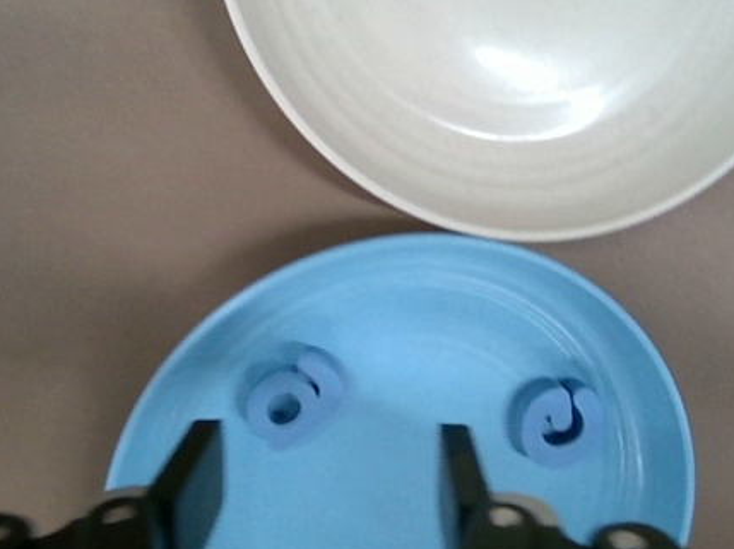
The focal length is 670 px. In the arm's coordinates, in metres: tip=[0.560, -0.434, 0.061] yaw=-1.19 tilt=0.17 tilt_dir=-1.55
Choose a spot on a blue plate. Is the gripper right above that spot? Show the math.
Blue plate: at (623, 354)
Where the gripper would land: (313, 388)
Offset right in the image ≈ 0.105 m
Offset up in the image ≈ 0.006 m
Image right, in the arm's axes = (cos(yaw), sin(yaw)) = (cos(-1.19), sin(-1.19)) = (0.372, -0.928)
Image up, in the arm's axes = (-sin(yaw), cos(yaw)) = (0.928, 0.372)
Move = offset right · image right + offset up · image up = 0.105 · (0.372, -0.928) + 0.006 · (0.928, 0.372) = (0.045, -0.095) m
Target = tip + move = (0.560, -0.434) + (0.045, -0.095) = (0.605, -0.529) m
Distance to move = √(0.045² + (-0.095)²) = 0.105 m
Lined up (within 0.02 m)? 0.105 ≥ 0.02, so no
